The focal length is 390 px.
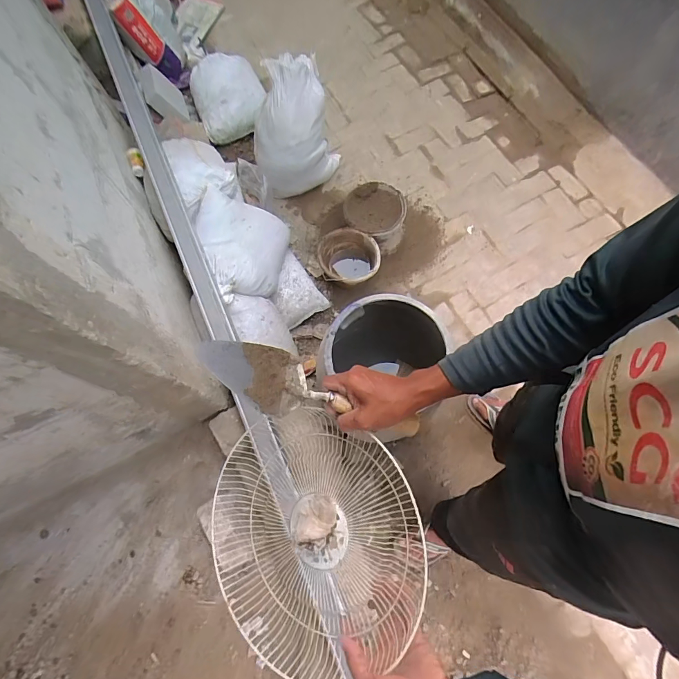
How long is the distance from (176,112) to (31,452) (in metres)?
1.567

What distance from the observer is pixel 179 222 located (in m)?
1.321

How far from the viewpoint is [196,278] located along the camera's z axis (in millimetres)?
1253

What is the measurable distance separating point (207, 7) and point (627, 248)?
2573 millimetres

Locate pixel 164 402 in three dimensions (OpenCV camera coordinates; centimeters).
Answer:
(-45.4, 16.5, 101.2)

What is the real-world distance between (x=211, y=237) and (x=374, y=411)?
1.053 meters

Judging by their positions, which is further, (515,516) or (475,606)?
(475,606)

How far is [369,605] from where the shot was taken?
51.3 centimetres

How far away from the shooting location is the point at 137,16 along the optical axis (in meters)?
1.792

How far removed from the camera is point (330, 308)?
5.080 feet

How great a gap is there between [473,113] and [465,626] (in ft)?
6.534

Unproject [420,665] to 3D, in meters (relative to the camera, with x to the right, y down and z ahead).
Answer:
(0.091, 0.369, 0.440)

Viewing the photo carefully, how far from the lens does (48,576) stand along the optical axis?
3.885 feet

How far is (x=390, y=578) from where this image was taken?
510 millimetres

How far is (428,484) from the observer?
1.334 metres

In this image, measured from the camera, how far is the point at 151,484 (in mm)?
1274

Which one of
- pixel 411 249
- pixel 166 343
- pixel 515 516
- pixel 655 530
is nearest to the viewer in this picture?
pixel 655 530

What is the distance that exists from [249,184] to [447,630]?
1.765 m

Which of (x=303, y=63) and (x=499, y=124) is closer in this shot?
(x=303, y=63)

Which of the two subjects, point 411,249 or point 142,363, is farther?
point 411,249

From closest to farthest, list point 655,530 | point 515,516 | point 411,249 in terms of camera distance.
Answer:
point 655,530, point 515,516, point 411,249

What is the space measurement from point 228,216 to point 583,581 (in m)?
1.335

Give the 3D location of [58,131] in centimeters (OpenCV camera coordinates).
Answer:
(-67.3, -49.9, 93.1)
